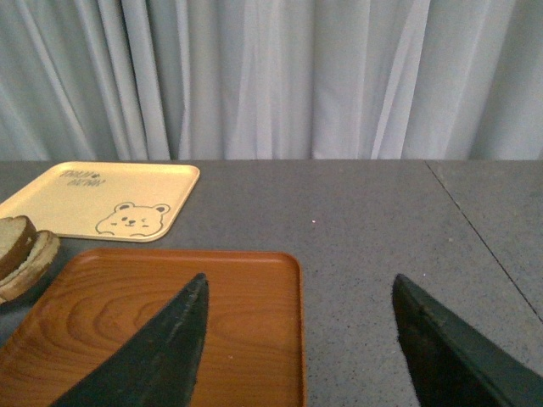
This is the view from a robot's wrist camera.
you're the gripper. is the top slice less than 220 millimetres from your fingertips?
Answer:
No
